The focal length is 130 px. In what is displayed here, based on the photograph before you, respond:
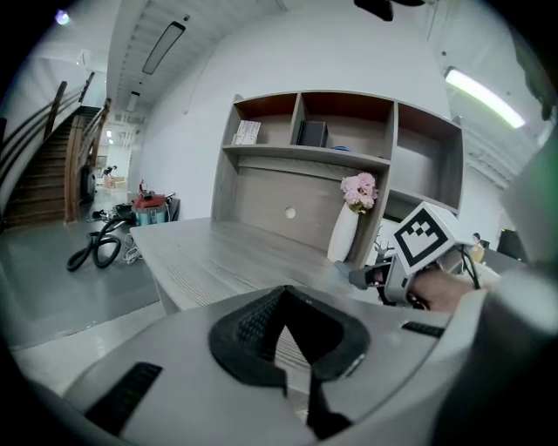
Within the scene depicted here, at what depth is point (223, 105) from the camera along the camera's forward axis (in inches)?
27.73

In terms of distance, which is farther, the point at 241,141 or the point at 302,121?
the point at 241,141

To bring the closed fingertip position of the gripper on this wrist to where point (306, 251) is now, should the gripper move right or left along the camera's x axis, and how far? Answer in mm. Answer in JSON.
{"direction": "right", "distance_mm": 93}

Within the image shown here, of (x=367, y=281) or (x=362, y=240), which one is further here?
(x=362, y=240)

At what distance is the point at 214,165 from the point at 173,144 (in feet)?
3.122

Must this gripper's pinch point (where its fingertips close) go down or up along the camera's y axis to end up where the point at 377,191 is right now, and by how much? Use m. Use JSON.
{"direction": "up", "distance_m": 0.150}

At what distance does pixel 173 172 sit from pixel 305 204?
4.587ft

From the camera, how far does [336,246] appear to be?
41.4 centimetres

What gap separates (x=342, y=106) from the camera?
352 millimetres

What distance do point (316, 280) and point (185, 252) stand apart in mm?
343

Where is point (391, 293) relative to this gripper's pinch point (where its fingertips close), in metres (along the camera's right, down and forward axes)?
(0.133, 0.037, 0.011)

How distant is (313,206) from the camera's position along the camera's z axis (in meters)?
0.513

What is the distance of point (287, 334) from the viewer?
15.7cm

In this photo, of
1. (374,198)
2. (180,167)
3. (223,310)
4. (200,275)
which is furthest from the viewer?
(180,167)

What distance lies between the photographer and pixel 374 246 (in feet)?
1.309

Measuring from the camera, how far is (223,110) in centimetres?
70.6

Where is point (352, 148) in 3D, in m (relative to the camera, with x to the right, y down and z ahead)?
(0.276, -0.277, 0.417)

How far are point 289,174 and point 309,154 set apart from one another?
5.84 inches

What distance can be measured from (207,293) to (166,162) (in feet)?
5.755

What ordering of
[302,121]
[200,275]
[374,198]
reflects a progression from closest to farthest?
[200,275] → [374,198] → [302,121]

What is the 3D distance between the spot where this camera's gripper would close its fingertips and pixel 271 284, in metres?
0.176

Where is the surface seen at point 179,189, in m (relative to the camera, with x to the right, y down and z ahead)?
(-0.952, -0.310, 1.051)

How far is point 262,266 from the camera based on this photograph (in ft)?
1.067

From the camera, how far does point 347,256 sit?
46.4 centimetres

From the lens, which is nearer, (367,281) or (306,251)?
(367,281)

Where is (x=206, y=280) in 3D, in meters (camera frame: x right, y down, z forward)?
(-0.143, 0.116, 0.225)

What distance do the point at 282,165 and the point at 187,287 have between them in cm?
51.6
